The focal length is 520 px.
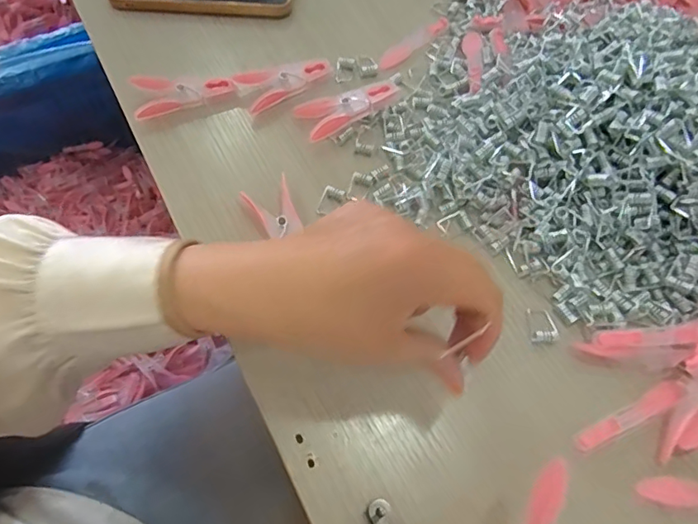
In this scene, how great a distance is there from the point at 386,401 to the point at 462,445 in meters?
0.05

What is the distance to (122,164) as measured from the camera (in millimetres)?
993

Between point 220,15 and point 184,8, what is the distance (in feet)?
0.10

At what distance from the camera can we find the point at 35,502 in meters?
0.41

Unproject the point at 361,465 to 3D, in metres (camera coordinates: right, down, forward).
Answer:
(0.006, 0.110, 0.285)

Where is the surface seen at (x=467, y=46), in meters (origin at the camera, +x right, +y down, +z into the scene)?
(0.096, -0.176, 0.437)

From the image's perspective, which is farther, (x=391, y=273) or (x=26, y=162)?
(x=26, y=162)

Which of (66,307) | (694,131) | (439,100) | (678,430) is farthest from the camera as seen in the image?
(439,100)

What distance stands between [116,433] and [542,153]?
1.421ft

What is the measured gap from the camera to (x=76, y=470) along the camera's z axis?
43.1 centimetres

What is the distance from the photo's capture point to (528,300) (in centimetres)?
34.2

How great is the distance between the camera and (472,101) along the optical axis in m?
0.40

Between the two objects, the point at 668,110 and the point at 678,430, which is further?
the point at 668,110

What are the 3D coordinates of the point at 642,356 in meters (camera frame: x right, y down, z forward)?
(0.171, 0.056, 0.321)

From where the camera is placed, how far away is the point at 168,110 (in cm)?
38.3

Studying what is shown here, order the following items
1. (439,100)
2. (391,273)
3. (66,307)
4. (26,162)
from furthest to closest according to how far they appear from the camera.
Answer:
(26,162) > (439,100) > (66,307) > (391,273)

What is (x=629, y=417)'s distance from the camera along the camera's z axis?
1.001 ft

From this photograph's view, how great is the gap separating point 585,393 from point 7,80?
0.93 metres

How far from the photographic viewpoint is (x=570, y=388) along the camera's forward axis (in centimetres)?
31.5

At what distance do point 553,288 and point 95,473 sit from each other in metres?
0.39

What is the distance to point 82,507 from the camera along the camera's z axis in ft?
1.33

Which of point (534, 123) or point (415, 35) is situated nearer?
point (534, 123)

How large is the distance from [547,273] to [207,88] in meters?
0.27
